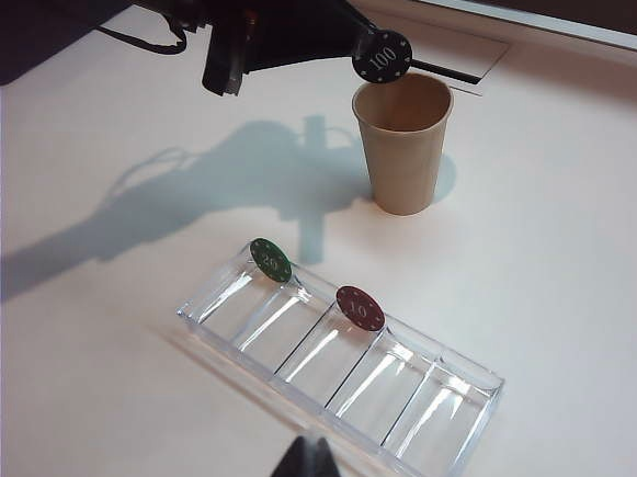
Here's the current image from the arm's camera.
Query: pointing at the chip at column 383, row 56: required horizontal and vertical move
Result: 0.8 in to the right, 0.7 in up
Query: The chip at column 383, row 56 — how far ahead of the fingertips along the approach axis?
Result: 10.6 in
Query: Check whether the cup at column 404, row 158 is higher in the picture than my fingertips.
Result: Yes
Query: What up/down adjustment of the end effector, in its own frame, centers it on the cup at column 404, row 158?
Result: 2.1 in down
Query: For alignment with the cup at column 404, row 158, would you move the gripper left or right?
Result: Right
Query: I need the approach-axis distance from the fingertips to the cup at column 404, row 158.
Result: 10.9 in
